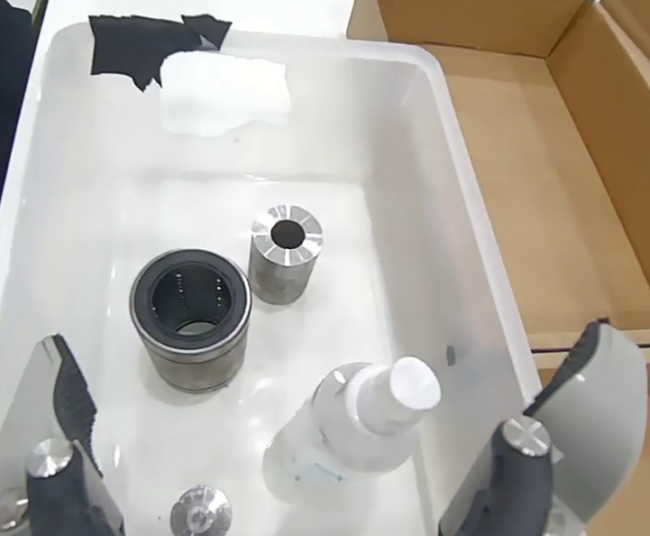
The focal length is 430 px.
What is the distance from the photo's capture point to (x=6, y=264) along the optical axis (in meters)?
0.154

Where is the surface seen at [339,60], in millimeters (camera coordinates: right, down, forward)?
(6, -111, 238)

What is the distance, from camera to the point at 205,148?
27.8 centimetres

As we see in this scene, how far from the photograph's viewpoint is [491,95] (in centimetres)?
39.6

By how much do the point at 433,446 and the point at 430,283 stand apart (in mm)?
87

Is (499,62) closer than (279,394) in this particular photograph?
No

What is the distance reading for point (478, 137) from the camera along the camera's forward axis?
0.367 m

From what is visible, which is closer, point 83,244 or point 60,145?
point 60,145

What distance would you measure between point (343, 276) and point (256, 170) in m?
0.095

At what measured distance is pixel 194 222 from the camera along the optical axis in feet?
0.915

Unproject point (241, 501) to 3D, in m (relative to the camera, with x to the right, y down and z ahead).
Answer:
(-0.044, 0.119, 0.208)

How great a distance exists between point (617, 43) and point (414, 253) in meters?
0.285

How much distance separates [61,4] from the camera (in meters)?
0.357

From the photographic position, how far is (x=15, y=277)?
0.518 ft

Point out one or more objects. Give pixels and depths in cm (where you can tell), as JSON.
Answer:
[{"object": "dark ring-shaped bearing", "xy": [189, 318]}, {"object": "tilted white bottle", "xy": [358, 426]}, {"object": "bore", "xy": [286, 250], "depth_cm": 22.4}, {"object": "clear plastic bin", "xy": [407, 162]}, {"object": "small round metal cap", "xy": [199, 515], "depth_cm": 16.2}]

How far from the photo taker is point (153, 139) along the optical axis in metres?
0.266

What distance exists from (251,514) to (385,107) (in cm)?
24.1

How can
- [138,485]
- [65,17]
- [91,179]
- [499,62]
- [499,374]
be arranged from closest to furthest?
[499,374]
[138,485]
[91,179]
[65,17]
[499,62]
